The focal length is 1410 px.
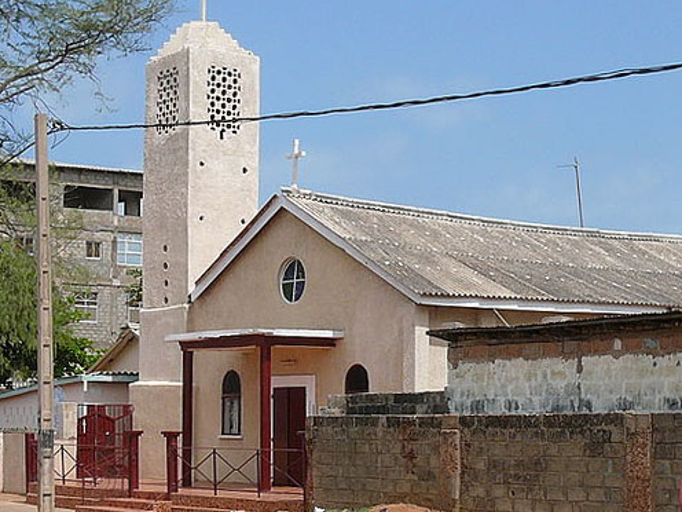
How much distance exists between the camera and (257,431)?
30.4m

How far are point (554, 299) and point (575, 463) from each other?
8508mm

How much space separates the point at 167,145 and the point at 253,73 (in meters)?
2.67

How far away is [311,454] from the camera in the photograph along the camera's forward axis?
24.7 metres

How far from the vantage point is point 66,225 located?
3750cm

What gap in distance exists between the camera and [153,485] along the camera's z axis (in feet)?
101

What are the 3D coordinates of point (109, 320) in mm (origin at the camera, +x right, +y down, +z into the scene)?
(-11891, 3282, 72375)

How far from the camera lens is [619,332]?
66.9ft

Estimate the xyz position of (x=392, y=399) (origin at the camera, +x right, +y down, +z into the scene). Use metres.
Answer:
(0.88, 2.44, 23.97)

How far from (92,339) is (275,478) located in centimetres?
4286

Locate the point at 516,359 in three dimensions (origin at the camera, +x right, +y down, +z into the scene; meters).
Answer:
(2.75, 1.63, 22.09)

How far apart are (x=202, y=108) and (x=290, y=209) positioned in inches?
170

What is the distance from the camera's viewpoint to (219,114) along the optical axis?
1287 inches

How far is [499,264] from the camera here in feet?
98.2

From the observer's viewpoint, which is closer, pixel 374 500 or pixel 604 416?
pixel 604 416

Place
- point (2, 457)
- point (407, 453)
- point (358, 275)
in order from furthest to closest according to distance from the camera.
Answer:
point (2, 457) > point (358, 275) > point (407, 453)

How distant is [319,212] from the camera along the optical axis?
97.0 feet

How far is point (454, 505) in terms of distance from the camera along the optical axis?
21.8 m

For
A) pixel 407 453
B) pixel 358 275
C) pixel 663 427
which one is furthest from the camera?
pixel 358 275

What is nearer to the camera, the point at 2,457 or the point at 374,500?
the point at 374,500

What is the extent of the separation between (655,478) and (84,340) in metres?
39.4

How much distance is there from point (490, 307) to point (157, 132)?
33.4 ft

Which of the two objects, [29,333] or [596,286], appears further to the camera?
[29,333]
